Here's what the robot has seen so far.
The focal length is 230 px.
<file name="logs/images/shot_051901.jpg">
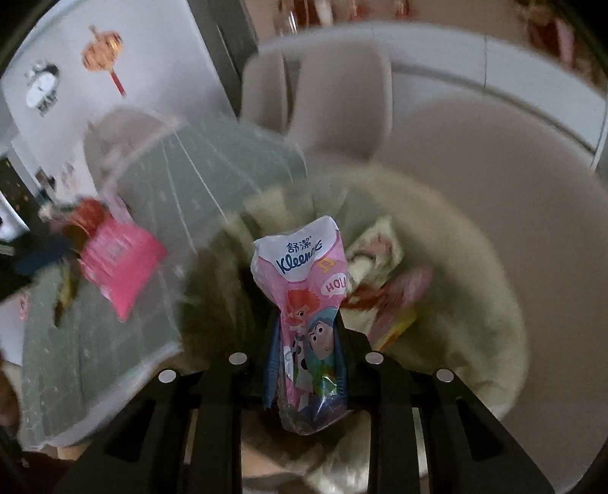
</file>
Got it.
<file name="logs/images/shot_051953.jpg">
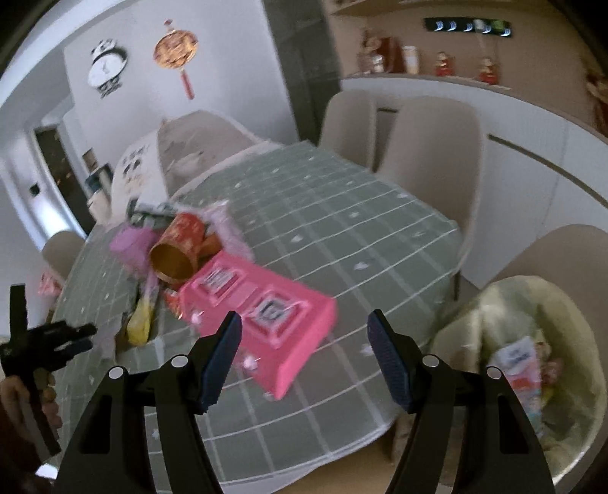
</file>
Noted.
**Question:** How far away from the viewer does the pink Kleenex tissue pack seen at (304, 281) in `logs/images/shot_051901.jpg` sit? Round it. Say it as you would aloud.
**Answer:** Five inches

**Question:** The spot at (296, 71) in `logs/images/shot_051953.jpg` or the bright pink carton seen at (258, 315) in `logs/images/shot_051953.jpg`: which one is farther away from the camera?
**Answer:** The spot at (296, 71) in `logs/images/shot_051953.jpg`

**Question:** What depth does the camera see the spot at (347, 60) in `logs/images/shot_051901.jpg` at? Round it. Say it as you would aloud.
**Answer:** Twenty-two inches

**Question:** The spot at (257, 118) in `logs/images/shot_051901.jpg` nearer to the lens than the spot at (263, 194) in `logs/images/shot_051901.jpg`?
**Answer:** No

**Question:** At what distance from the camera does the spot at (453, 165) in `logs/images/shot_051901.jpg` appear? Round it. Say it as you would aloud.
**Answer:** Six inches

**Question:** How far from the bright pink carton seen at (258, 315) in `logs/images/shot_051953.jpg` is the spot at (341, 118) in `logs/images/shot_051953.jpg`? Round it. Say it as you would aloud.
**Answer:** Forty-four inches

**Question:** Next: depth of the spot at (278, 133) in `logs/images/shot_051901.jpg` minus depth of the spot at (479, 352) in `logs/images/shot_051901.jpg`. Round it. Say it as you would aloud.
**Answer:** Thirty-five inches

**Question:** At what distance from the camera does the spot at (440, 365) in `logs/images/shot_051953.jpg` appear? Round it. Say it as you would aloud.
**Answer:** Three inches

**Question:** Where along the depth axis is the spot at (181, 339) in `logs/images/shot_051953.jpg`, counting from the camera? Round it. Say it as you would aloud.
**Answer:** Ten inches

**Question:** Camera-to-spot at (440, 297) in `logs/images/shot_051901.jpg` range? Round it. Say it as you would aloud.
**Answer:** Six inches

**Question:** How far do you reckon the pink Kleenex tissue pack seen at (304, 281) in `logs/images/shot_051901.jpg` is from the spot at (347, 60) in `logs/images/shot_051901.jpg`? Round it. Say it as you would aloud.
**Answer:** Thirty-two inches

